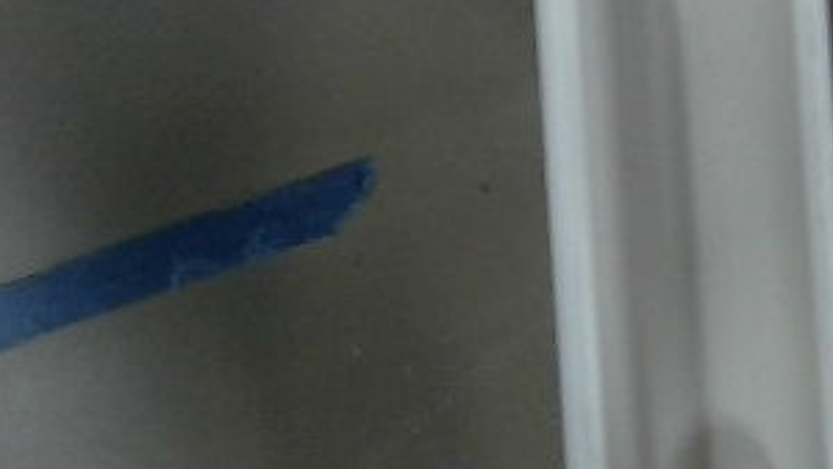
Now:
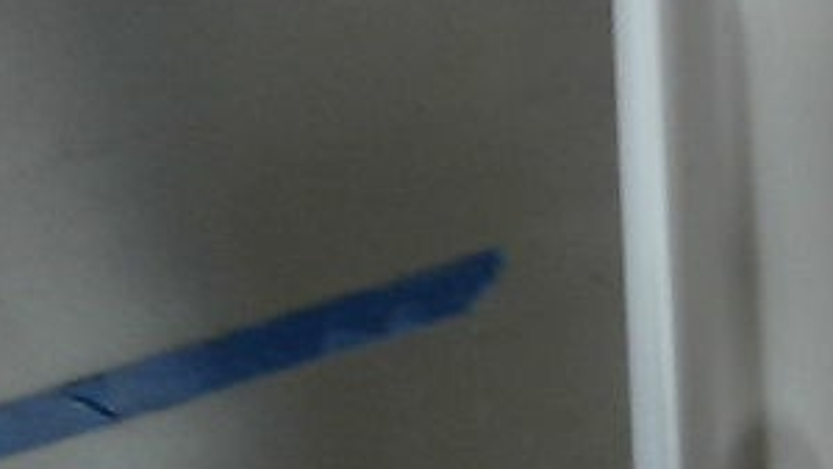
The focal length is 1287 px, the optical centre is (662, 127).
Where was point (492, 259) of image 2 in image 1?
[362, 172]
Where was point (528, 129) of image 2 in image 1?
[394, 14]
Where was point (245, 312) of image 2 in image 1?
[73, 240]
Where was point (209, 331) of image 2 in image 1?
[32, 263]
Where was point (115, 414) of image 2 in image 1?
out of view
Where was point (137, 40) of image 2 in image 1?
out of view
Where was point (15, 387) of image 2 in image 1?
out of view
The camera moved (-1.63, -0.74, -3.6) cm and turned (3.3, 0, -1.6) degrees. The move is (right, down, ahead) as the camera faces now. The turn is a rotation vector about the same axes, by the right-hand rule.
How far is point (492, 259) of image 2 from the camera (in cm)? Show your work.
Same point in image 1: (362, 172)
Lens distortion: small
Corrected for the turn = (362, 172) rotated by (-3.3, 0, 1.6) degrees = (359, 238)
Shift in x = 359 - 492 = -133 px
Pixels from centre = 359 - 662 = -303 px
Depth = (focal length * move right - pixels from centre * move ahead) / shift = (1287 * (-1.63) - (-303) * (-3.6)) / (-133) = (-2097.81 - 1090.8) / (-133) = -3188.61 / (-133) = 24.0 cm
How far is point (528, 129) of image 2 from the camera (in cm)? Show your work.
Same point in image 1: (394, 14)
Lens distortion: small
Corrected for the turn = (394, 14) rotated by (-3.3, 0, 1.6) degrees = (397, 81)
Shift in x = 397 - 528 = -131 px
Pixels from centre = 397 - 662 = -265 px
Depth = (focal length * move right - pixels from centre * move ahead) / shift = (1287 * (-1.63) - (-265) * (-3.6)) / (-131) = (-2097.81 - 954) / (-131) = -3051.81 / (-131) = 23.3 cm
